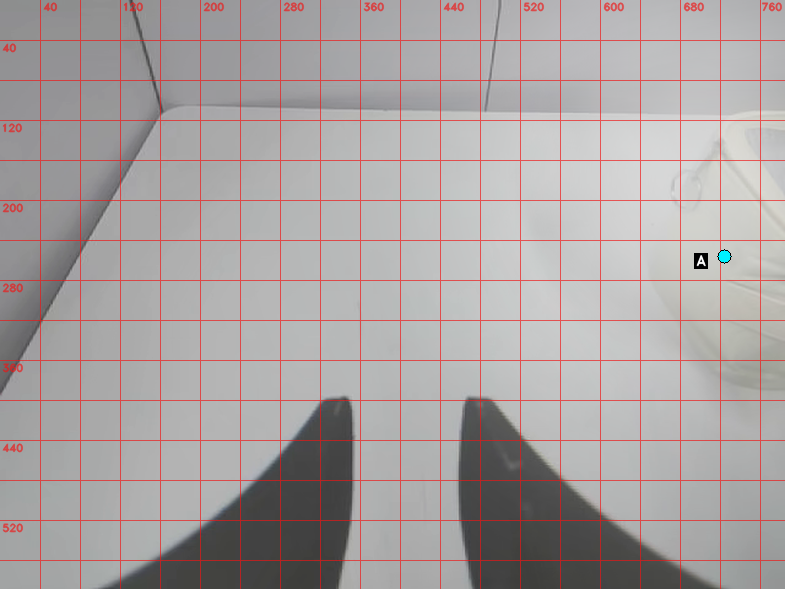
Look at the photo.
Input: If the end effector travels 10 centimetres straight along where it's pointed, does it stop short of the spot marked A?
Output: Yes.
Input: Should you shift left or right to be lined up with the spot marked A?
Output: Right.
